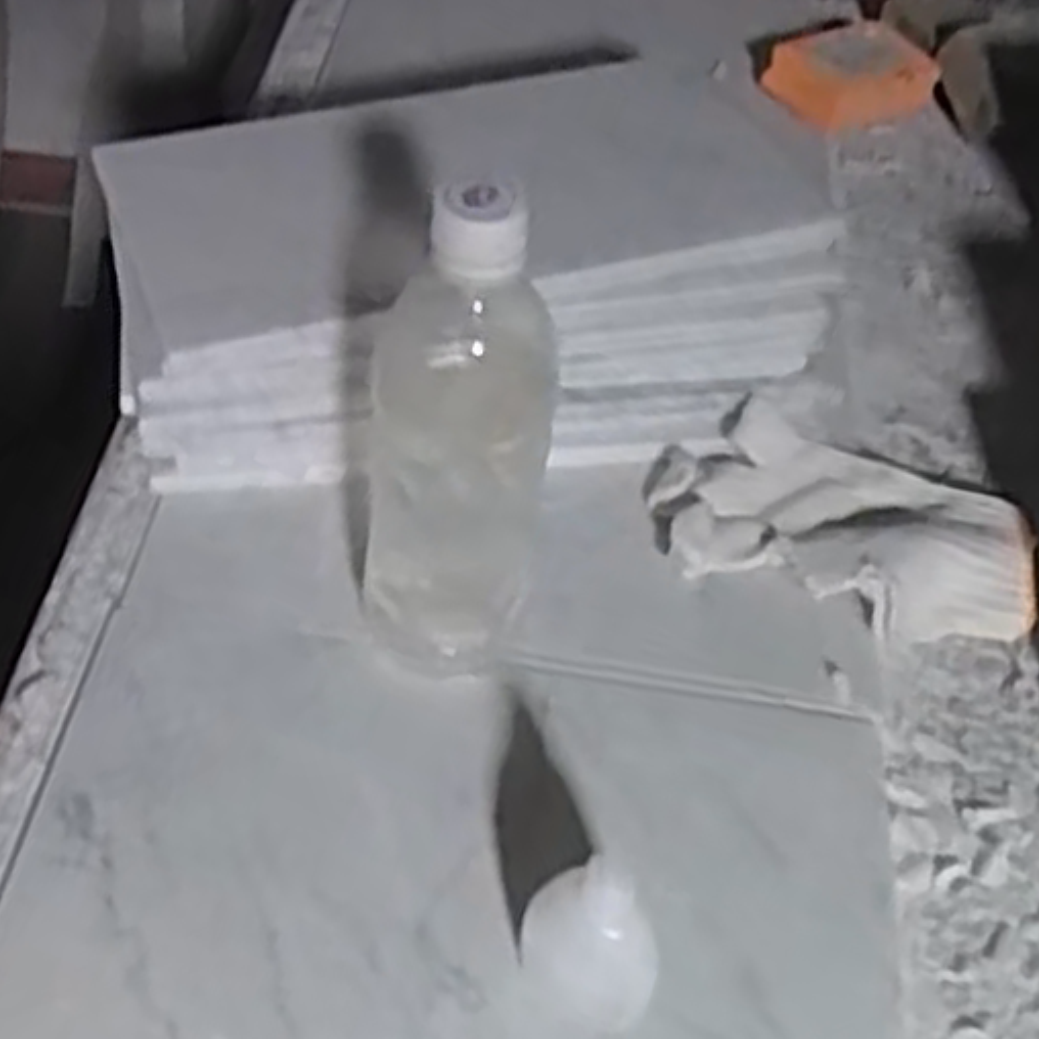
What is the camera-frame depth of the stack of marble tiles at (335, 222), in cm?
67.4
